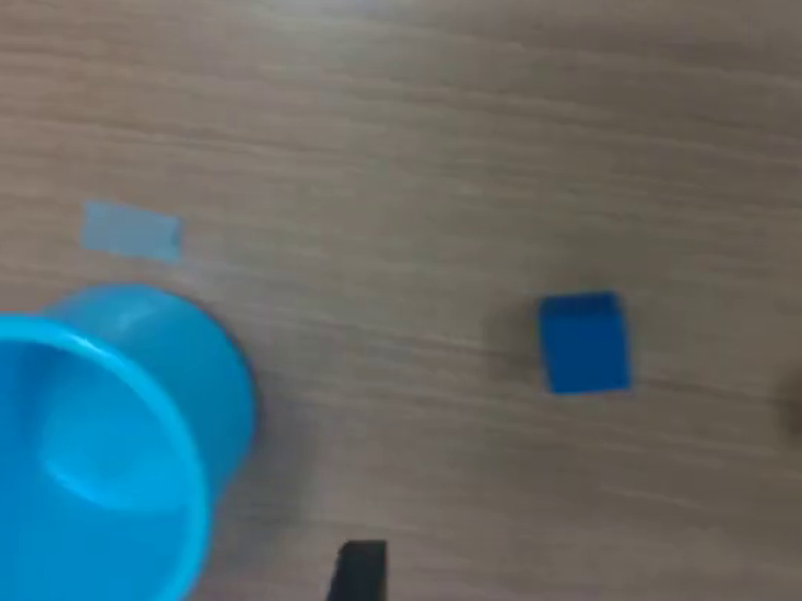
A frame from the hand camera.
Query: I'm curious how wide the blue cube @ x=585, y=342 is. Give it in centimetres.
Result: ~2.7 cm.
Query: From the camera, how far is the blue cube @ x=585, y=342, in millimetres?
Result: ~277 mm.
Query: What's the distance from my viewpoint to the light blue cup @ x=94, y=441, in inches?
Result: ~12.5 in.
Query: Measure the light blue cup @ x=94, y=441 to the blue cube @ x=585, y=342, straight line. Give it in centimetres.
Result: ~17.6 cm.
